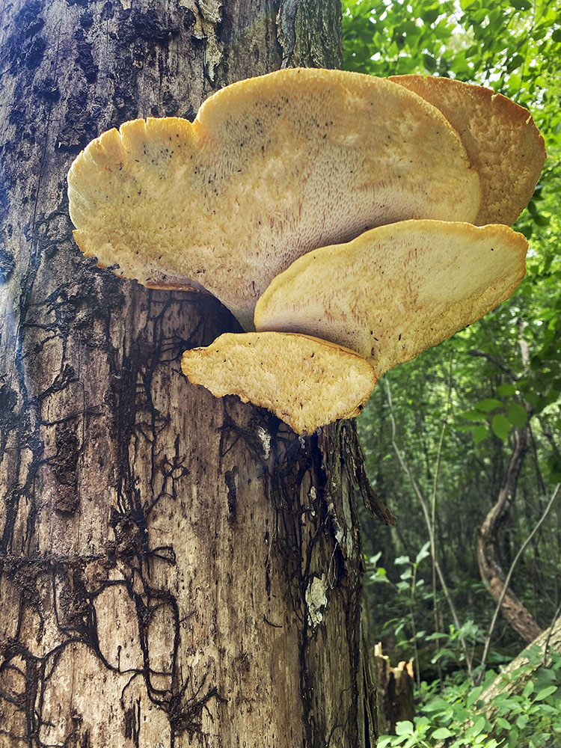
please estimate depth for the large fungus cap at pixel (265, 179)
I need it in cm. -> 45.1 centimeters
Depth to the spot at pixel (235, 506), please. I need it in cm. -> 49.0 centimeters
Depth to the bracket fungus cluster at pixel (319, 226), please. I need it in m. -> 0.486 meters
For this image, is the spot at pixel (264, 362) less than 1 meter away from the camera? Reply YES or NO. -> YES
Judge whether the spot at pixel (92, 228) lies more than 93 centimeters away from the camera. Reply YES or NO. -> NO
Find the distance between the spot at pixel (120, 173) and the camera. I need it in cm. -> 44.3 centimeters
